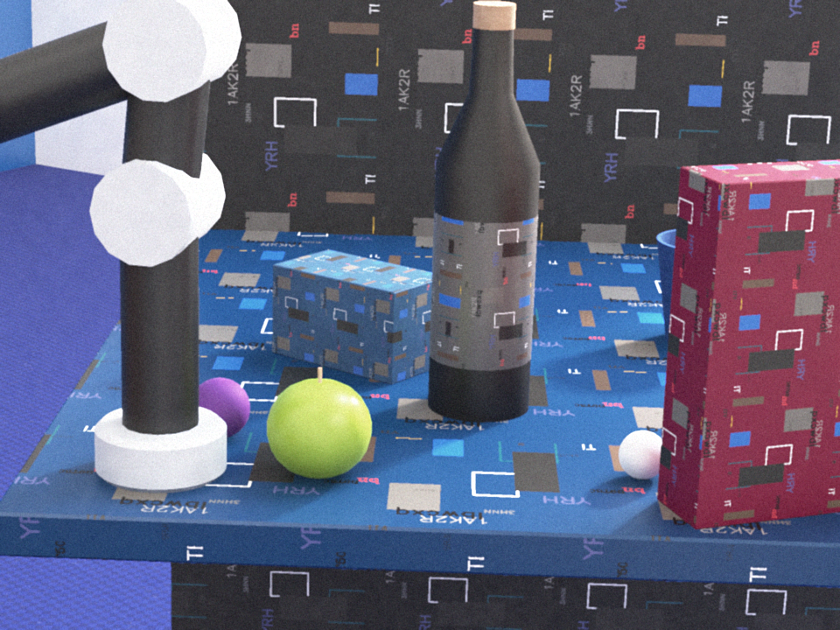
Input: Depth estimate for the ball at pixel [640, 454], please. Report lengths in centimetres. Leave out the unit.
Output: 123
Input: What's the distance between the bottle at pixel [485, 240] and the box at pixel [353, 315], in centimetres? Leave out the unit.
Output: 17
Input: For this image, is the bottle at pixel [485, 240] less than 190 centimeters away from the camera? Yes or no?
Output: yes
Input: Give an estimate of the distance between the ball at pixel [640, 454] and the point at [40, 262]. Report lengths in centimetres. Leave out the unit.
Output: 349
